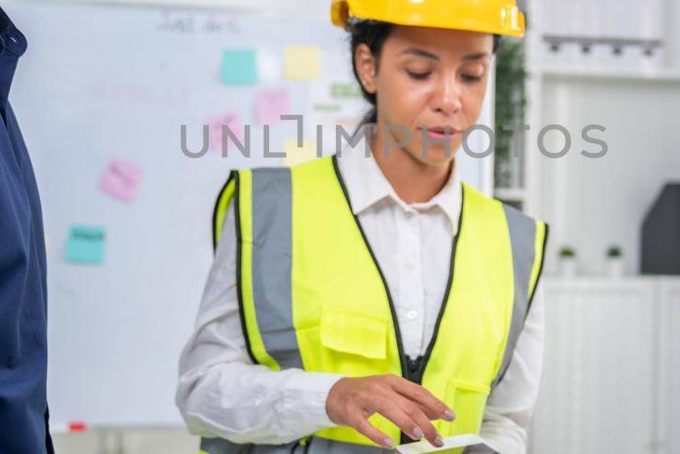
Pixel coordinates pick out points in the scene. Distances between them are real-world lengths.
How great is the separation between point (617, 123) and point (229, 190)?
134 inches

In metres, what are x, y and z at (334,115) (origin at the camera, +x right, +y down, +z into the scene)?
(-0.02, -0.31, 3.42)

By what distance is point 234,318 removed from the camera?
1.71 metres

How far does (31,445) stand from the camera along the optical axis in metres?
1.10

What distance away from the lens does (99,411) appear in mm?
3315

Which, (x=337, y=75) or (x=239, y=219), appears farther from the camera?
(x=337, y=75)

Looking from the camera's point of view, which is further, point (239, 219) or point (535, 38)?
point (535, 38)

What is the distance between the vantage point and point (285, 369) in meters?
1.65

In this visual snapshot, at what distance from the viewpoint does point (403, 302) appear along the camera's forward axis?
1665 mm

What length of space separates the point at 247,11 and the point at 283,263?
186 centimetres

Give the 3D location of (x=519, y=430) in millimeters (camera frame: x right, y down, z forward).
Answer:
(256, 288, 1763)

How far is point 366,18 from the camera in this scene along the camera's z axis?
1.69 meters

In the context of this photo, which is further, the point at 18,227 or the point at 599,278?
the point at 599,278

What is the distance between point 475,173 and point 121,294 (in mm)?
1066

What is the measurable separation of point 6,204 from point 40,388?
19 cm

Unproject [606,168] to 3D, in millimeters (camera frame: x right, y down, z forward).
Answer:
(1067, -233, 4878)

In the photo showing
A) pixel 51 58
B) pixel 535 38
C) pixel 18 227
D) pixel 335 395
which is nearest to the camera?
pixel 18 227

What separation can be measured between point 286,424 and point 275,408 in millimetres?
24

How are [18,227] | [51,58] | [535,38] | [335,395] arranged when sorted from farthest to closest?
[535,38]
[51,58]
[335,395]
[18,227]

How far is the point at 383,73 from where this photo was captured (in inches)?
67.6

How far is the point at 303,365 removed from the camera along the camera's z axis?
1645 mm

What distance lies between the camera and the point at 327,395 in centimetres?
151

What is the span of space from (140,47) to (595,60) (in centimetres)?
197
